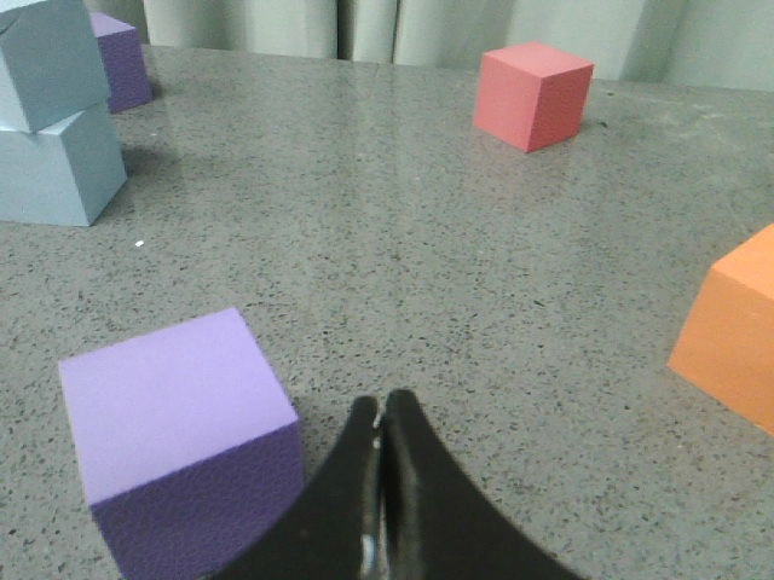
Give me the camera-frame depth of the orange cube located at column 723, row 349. 26.5 cm
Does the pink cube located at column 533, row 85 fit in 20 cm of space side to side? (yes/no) yes
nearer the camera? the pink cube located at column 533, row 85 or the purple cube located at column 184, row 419 the purple cube
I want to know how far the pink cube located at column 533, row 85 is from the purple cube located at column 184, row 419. 35.7 cm
